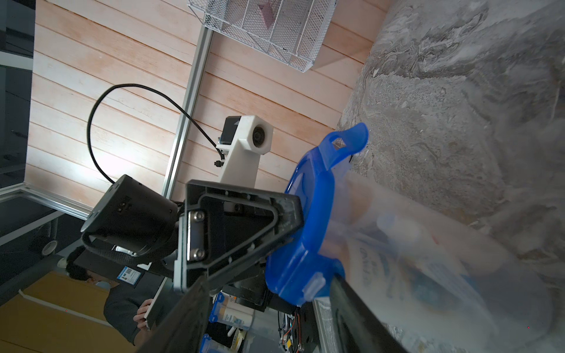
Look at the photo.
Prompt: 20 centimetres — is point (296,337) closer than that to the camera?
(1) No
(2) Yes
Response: 1

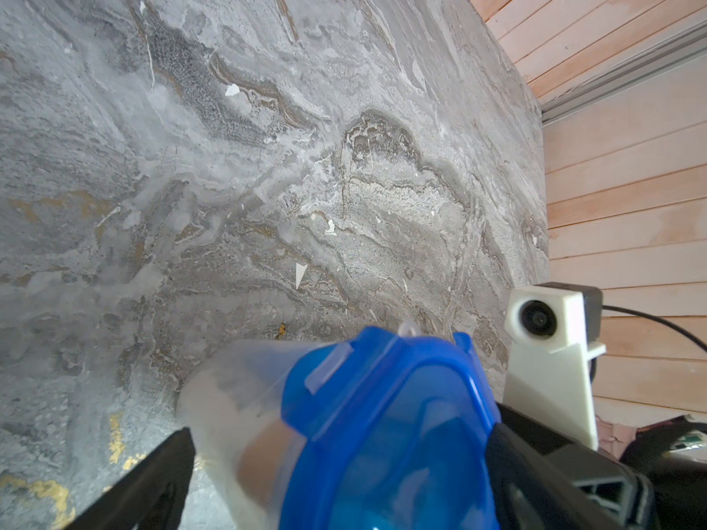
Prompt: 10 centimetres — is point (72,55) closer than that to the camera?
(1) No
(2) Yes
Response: 1

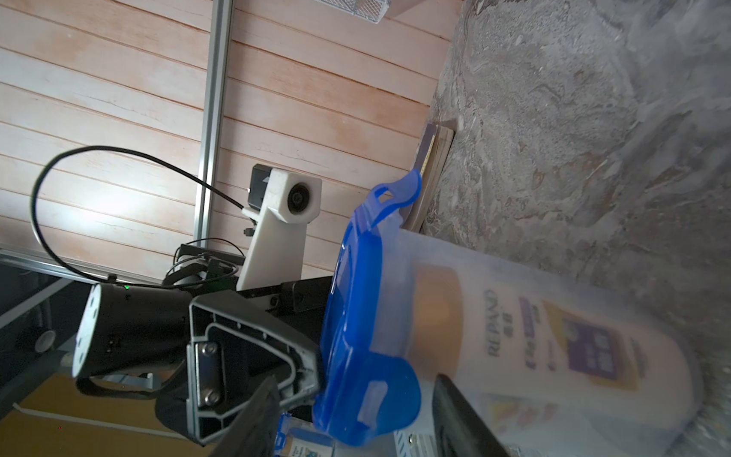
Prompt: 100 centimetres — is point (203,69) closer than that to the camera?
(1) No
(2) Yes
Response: 2

